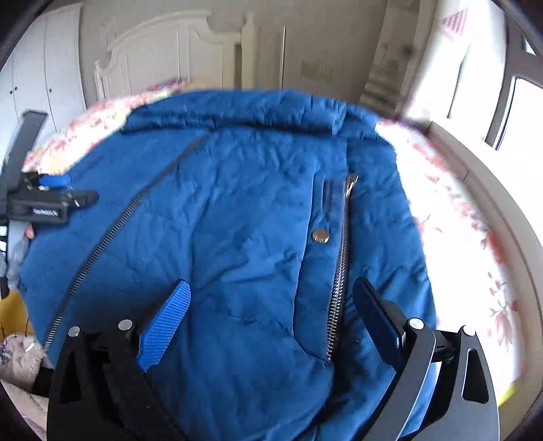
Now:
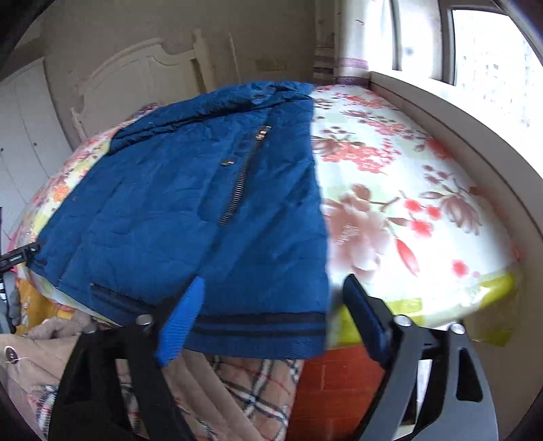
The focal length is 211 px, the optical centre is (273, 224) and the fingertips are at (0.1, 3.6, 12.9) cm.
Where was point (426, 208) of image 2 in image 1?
[486, 327]
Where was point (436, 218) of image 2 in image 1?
[489, 339]
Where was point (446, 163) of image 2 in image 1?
[500, 269]
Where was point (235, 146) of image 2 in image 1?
[320, 201]
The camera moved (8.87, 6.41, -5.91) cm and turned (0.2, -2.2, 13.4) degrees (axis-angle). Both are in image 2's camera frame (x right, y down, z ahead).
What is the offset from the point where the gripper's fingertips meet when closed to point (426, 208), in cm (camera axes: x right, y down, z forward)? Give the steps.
Same point in image 1: (486, 327)
Lens distortion: too large to triangulate
Depth ≈ 14.8 cm
Right of the camera ≈ 13.4 cm
Down from the camera ≈ -1.4 cm
From the fingertips = (right, down, depth) - fingertips = (13.4, -1.4, 14.8) - (0.1, 3.6, 12.9) = (13.3, -5.0, 1.9) cm
Would closing now pinch that exact spot? no
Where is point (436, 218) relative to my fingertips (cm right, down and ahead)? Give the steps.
Same point in image 1: (489, 339)
Lens distortion: too large to triangulate
Depth ≈ 13.9 cm
Right of the camera ≈ 13.9 cm
Down from the camera ≈ -0.4 cm
From the fingertips = (right, down, depth) - fingertips = (13.9, -0.4, 13.9) - (0.1, 3.6, 12.9) = (13.8, -4.0, 1.0) cm
Would closing now pinch that exact spot? no
